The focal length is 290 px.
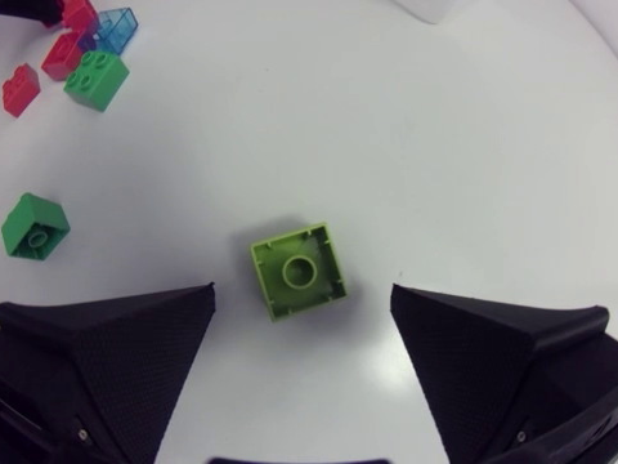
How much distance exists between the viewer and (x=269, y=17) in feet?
0.50

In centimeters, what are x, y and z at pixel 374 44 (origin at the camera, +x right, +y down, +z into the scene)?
(4.2, -11.8, 15.4)

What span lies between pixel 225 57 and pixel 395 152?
112mm

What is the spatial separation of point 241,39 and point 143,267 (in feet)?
0.47

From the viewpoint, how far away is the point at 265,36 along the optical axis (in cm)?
14.9

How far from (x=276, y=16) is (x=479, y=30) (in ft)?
0.55

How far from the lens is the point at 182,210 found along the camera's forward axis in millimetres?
132

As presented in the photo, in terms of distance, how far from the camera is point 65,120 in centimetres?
13.3

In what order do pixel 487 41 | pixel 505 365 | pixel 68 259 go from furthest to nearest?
pixel 487 41 → pixel 68 259 → pixel 505 365

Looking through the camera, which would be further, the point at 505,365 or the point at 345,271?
the point at 345,271

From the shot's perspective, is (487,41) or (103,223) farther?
(487,41)

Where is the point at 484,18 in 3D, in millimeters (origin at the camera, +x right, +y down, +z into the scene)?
(158, -186, 173)

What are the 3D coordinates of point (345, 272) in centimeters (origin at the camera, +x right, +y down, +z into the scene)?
(1.7, 1.9, 13.5)

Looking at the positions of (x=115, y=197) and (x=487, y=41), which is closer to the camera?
(x=115, y=197)

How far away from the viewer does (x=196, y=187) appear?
0.441 ft

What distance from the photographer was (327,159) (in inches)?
5.56

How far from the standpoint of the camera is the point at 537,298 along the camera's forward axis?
0.463ft

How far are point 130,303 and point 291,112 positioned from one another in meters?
0.12

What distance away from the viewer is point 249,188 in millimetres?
136

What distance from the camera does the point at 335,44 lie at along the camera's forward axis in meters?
0.15

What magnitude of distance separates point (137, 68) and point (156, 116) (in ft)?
0.15

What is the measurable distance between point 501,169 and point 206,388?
0.673 feet

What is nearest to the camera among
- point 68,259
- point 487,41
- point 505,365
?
point 505,365
